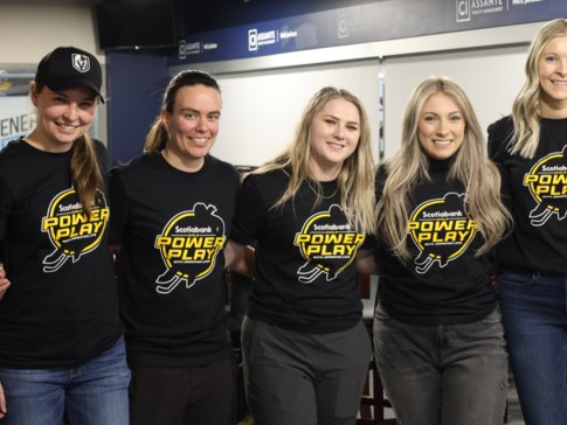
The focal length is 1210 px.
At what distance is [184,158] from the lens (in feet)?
9.66

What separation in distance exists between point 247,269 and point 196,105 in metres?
0.52

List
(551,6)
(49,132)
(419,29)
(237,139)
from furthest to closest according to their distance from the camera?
1. (237,139)
2. (419,29)
3. (551,6)
4. (49,132)

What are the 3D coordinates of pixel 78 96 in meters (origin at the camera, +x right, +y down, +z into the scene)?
(-0.45, -0.26, 2.73)

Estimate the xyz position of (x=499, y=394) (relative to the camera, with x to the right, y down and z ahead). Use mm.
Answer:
(541, 456, 3018)

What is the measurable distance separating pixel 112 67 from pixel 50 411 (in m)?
10.1

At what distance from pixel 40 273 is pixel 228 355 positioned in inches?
20.5

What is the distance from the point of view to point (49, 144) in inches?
108

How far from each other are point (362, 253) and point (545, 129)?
59 centimetres

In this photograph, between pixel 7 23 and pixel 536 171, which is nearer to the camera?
pixel 536 171

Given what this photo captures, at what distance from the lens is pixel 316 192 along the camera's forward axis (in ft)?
9.83

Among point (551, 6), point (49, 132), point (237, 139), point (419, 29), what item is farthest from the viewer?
point (237, 139)

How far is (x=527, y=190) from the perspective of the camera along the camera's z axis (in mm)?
3127

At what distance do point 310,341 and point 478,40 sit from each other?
210 inches

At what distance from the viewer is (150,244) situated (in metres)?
2.85

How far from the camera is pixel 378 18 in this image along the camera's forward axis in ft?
29.5

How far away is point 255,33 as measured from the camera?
35.0 ft

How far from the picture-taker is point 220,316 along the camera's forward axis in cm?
295

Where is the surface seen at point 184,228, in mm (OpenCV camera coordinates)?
(-232, 37, 2874)

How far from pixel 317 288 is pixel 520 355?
0.59 meters

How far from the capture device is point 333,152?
2.97 m

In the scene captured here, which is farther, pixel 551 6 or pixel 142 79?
pixel 142 79

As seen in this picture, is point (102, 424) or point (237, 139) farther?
point (237, 139)
